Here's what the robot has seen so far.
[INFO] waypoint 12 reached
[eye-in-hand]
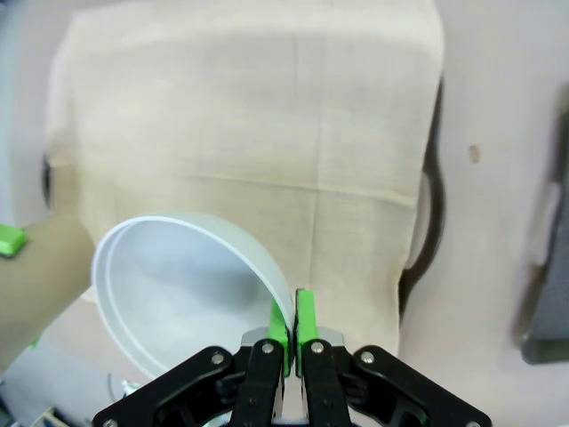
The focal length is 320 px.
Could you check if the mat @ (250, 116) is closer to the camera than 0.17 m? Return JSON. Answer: {"result": false}
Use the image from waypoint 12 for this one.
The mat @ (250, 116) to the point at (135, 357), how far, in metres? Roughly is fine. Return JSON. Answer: {"result_m": 0.21}
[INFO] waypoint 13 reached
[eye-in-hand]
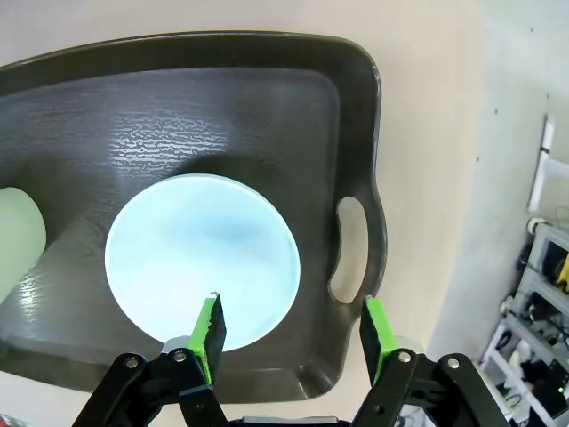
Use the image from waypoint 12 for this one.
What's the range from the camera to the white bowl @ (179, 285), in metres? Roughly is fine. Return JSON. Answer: {"result_m": 0.17}
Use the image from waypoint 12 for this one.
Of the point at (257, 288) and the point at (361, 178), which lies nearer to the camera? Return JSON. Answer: {"result": "point at (257, 288)"}
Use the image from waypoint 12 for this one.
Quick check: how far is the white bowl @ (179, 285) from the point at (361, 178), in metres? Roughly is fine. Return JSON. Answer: {"result_m": 0.17}
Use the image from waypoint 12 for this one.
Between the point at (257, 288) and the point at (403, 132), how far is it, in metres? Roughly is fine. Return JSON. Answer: {"result_m": 0.17}
